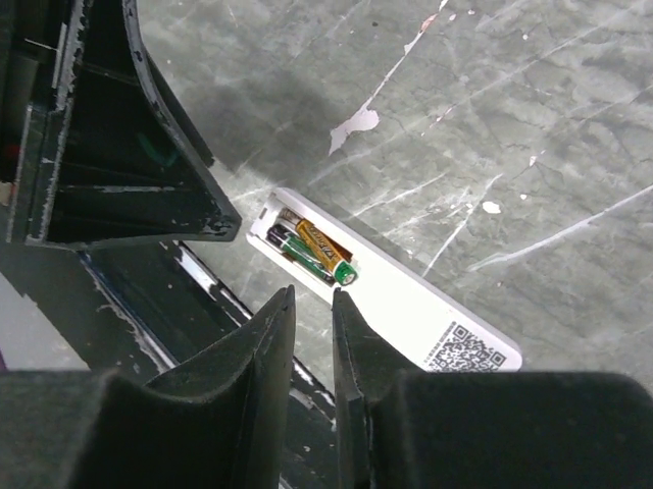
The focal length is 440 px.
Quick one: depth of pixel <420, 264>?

0.230 m

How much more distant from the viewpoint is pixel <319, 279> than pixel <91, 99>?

0.087 m

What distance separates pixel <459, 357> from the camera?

0.204 m

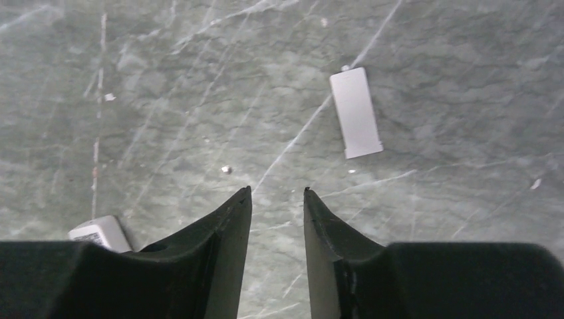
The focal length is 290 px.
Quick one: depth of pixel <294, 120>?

0.215 m

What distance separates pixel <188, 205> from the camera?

0.248 m

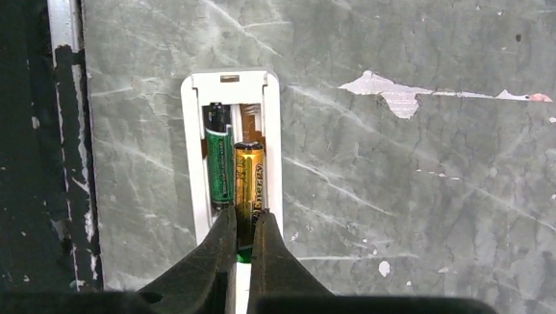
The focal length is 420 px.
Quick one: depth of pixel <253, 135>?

0.158 m

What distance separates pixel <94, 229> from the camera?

0.186 m

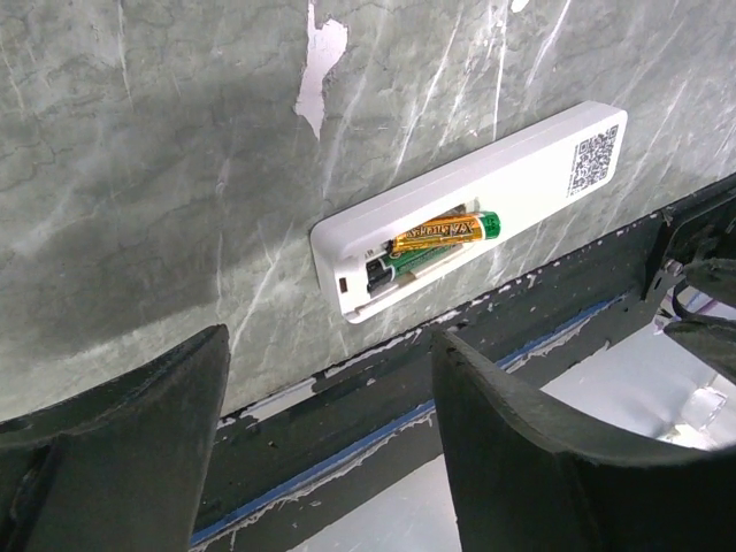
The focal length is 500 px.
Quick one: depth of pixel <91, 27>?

0.107 m

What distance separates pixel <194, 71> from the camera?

0.124 m

